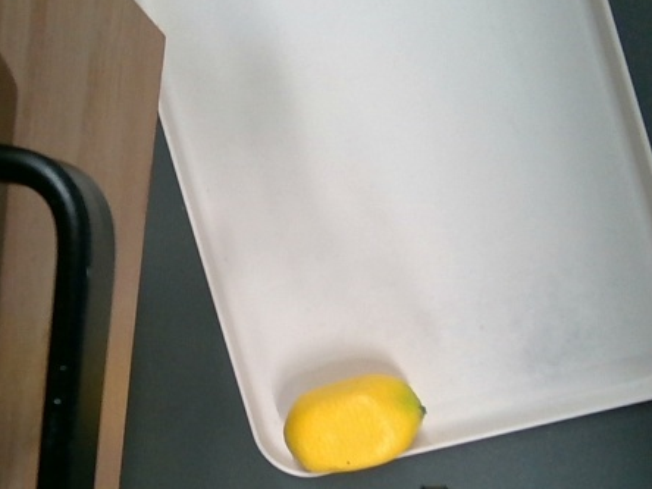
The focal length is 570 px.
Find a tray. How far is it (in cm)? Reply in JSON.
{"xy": [420, 184], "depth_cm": 34.5}
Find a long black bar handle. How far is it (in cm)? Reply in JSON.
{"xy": [78, 206], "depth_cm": 10.3}
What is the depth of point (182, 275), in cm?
38.1
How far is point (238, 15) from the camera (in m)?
0.358
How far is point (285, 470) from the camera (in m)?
0.369
